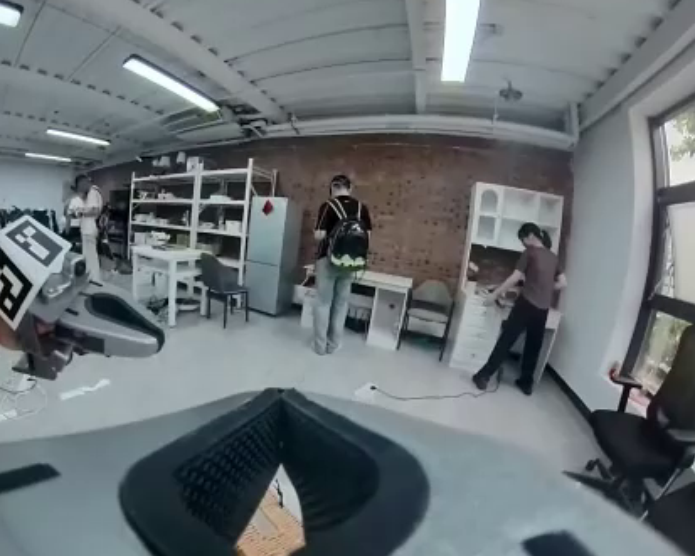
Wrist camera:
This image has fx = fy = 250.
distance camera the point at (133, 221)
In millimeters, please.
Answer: 3770 mm
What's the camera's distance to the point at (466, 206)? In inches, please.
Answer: 116.8 in
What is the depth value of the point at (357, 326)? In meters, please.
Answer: 3.335 m
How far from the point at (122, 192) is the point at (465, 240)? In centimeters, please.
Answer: 652.3 cm
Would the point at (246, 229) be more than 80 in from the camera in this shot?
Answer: Yes
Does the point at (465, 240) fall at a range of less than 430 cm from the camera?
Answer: Yes
